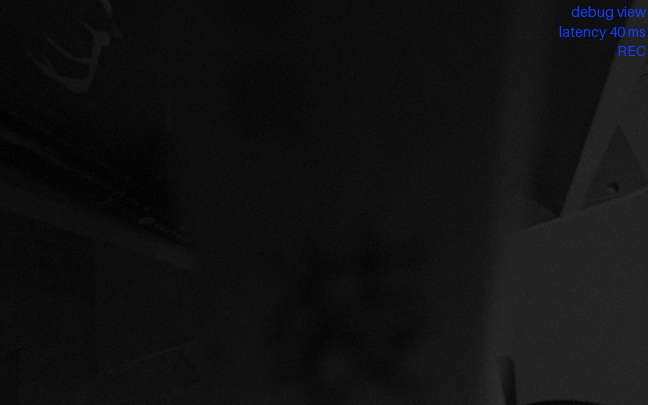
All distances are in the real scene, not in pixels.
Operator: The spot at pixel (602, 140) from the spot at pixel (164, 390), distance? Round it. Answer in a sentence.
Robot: It's about 47 cm.
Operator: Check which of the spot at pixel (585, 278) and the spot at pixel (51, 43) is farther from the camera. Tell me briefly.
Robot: Looks like the spot at pixel (585, 278).
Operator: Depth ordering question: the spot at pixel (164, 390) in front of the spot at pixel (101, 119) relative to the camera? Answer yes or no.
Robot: no
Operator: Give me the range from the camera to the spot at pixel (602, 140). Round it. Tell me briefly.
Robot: 23 cm from the camera.
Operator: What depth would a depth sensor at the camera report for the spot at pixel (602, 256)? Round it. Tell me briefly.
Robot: Looks like 72 cm.
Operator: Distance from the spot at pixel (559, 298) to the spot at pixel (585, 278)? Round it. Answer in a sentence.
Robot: My estimate is 5 cm.
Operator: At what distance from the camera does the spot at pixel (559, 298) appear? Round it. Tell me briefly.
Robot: Depth: 72 cm.
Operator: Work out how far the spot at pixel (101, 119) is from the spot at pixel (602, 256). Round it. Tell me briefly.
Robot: Looks like 76 cm.
